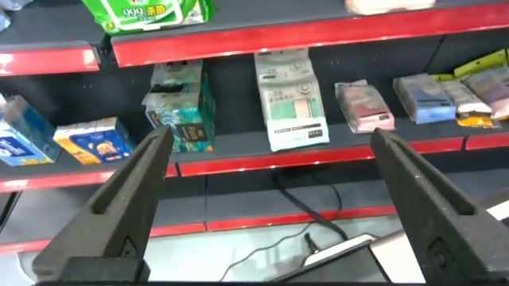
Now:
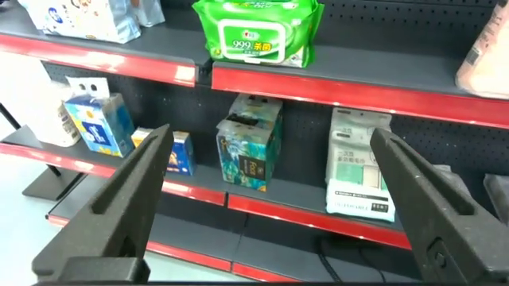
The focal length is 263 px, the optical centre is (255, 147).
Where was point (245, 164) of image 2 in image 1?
[184, 131]
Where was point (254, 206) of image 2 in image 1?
[210, 167]
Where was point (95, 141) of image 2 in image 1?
[13, 155]
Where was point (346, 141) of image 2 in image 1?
[273, 82]
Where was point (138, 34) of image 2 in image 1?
[8, 23]
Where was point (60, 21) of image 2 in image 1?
out of view
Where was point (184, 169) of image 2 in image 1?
[126, 154]
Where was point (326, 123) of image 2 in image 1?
[251, 69]
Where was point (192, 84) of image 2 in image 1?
[97, 67]
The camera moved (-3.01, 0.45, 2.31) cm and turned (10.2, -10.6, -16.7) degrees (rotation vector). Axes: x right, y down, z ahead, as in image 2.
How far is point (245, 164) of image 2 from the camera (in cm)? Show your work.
In image 1: (184, 131)
Lens distortion: small
Corrected for the turn = (184, 131) rotated by (-10.2, 10.6, 16.7) degrees = (234, 165)
Disparity in x = 234 - 245 = -11 px
Pixels from centre = 234 - 255 = -21 px
Depth = (focal length * move right - pixels from centre * move ahead) / disparity = (263 * (-3.01) - (-21) * 2.31) / (-11) = (-791.63 - (-48.51)) / (-11) = -743.12 / (-11) = 67.6 cm
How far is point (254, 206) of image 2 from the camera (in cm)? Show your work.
In image 1: (210, 167)
Lens distortion: small
Corrected for the turn = (210, 167) rotated by (-10.2, 10.6, 16.7) degrees = (247, 207)
Disparity in x = 247 - 254 = -7 px, too small to triangulate
Estimated depth ~ 71.8 cm
